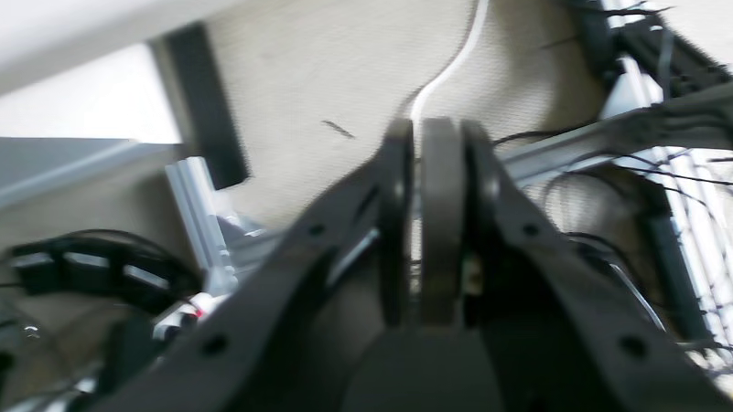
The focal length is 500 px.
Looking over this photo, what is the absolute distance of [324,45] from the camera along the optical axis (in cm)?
67.7

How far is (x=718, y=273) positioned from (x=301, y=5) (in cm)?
71.1

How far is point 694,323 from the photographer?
0.704 m

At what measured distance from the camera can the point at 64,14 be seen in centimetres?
13.4

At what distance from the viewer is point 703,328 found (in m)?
0.700

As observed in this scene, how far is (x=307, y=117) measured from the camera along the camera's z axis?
70.3 cm

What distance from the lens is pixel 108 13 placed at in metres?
0.129

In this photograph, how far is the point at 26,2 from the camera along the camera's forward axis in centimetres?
13.8

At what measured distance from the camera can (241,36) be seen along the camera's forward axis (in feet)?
2.340

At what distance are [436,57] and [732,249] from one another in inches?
20.20

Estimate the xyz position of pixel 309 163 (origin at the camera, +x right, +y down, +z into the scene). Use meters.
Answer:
(-0.076, -0.061, 0.715)

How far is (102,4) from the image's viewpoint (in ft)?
0.425

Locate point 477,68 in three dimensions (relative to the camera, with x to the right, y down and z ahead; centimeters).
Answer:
(14.9, -18.4, 64.3)

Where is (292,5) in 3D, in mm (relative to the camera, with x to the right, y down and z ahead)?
(-98, -273, 680)
